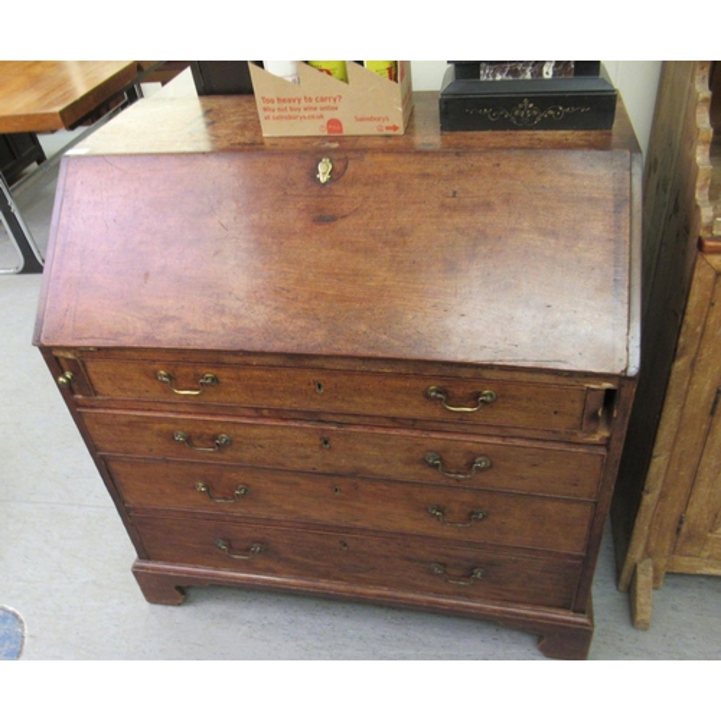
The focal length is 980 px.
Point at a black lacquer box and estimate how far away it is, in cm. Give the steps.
Pixel: (527, 97)
Edges: (440, 95), (616, 97)
Size in the image = √((616 - 440)² + (97 - 95)²) = 176 px
Real size ≈ 29.1 cm
Depth = focal length × real size / size in the image = 980 × 29.1 / 176 = 162.0 cm
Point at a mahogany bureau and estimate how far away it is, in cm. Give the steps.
Pixel: (351, 354)
Edges: (48, 263), (623, 436)
Size in the image = √((623 - 48)² + (436 - 263)²) = 600 px
Real size ≈ 101.8 cm
Depth = focal length × real size / size in the image = 980 × 101.8 / 600 = 166.3 cm
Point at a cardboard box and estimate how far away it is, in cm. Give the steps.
Pixel: (333, 103)
Edges: (255, 101), (411, 103)
Size in the image = √((411 - 255)² + (103 - 101)²) = 156 px
Real size ≈ 26.6 cm
Depth = focal length × real size / size in the image = 980 × 26.6 / 156 = 167.1 cm
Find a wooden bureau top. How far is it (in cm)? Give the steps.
Pixel: (346, 241)
Edges: (52, 228), (636, 250)
Size in the image = √((636 - 52)² + (250 - 228)²) = 584 px
Real size ≈ 95.9 cm
Depth = focal length × real size / size in the image = 980 × 95.9 / 584 = 160.9 cm
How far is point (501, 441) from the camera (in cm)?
163.8
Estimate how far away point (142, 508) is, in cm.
193.4
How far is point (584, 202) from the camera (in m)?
1.549
